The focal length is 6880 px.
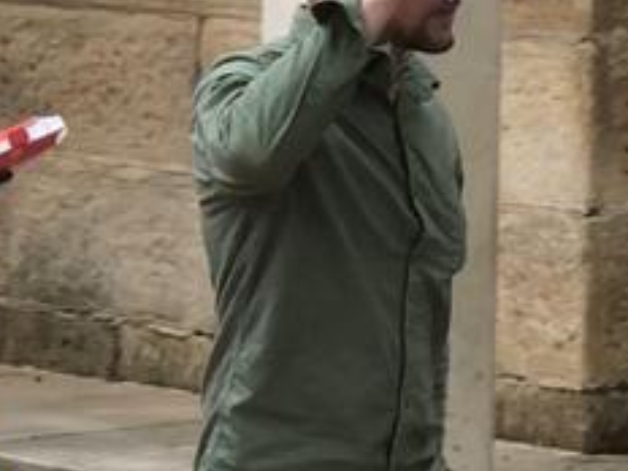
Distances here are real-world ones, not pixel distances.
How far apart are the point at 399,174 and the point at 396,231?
78mm

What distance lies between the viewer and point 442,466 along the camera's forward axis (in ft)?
32.1

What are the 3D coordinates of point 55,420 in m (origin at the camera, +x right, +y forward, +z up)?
(-0.58, 15.37, -0.41)

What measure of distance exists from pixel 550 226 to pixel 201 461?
486cm

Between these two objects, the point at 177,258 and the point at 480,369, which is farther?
the point at 177,258

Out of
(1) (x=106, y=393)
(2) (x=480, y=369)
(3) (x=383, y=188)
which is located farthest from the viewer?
(1) (x=106, y=393)

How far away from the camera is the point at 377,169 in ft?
30.9

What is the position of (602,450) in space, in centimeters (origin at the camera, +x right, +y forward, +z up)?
(61, 1449, -45)

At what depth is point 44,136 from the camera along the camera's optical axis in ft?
29.4

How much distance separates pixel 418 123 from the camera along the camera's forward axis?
9509mm

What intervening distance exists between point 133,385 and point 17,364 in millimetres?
744

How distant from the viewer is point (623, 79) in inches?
562

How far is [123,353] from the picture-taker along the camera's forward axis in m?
16.6

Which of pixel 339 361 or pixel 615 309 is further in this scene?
pixel 615 309

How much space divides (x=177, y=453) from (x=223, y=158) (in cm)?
526

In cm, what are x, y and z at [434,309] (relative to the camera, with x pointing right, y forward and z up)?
(17, 960, -10)

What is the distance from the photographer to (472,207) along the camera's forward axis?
12.6m

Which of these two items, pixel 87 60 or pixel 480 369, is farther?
pixel 87 60

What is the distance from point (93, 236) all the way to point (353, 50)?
7.68m

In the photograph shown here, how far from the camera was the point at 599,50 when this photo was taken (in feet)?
46.7

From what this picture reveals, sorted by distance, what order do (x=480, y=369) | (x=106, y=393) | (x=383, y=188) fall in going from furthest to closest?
(x=106, y=393) > (x=480, y=369) > (x=383, y=188)

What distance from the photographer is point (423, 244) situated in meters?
9.51

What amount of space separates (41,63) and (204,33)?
91cm
